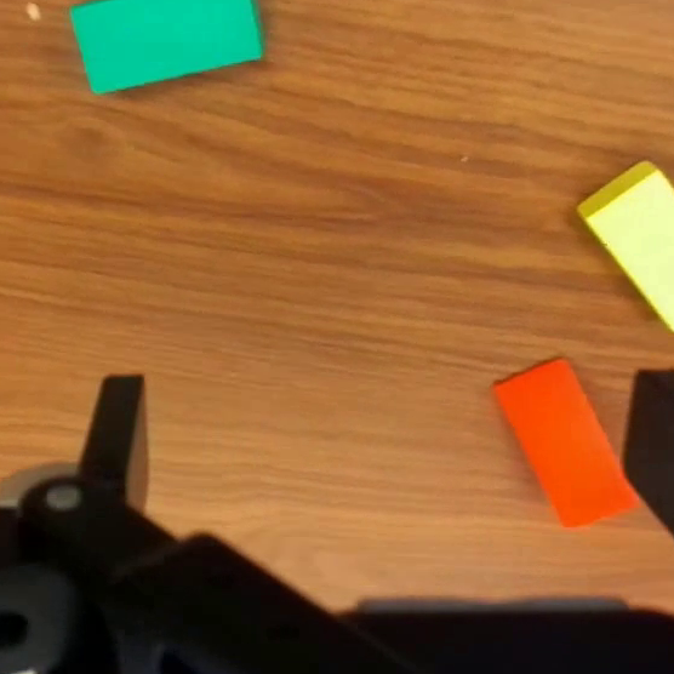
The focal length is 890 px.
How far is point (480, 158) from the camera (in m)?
0.33
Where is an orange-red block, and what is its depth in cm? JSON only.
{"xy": [565, 441], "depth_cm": 36.4}
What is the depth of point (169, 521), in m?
0.41
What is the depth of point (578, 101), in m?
0.32
